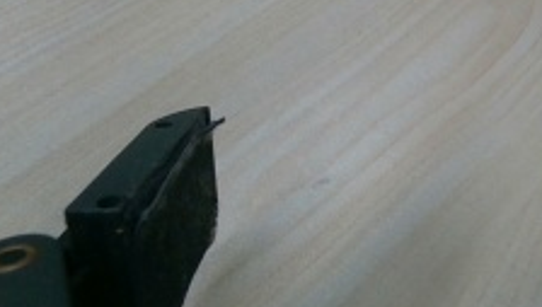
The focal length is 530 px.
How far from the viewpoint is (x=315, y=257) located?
0.123m

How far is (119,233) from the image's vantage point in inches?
2.68

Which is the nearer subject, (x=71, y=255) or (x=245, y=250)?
(x=71, y=255)

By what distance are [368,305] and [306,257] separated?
18 millimetres

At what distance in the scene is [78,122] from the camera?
14.0cm

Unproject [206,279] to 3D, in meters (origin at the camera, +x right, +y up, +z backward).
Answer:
(-0.013, -0.027, -0.121)

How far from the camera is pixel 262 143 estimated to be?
0.136 metres

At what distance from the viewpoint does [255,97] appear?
0.469 ft

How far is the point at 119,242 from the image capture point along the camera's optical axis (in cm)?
6.9

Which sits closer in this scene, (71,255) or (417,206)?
(71,255)

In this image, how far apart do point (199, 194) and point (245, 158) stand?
1.68 inches

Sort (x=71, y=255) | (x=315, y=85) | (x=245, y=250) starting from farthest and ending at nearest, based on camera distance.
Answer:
(x=315, y=85), (x=245, y=250), (x=71, y=255)

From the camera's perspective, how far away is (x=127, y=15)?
0.156 m

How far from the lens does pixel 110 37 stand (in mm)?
153

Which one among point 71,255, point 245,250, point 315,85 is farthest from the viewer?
point 315,85

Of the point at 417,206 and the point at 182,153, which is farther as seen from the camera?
the point at 417,206

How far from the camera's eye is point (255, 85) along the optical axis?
14.5 cm

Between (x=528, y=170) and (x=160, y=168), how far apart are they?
0.098 metres

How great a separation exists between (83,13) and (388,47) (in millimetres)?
89

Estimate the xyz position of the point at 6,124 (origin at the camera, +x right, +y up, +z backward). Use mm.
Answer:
(-65, 8, -140)

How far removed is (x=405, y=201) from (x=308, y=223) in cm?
2.5

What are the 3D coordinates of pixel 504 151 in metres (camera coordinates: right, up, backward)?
(0.063, 0.000, -0.134)
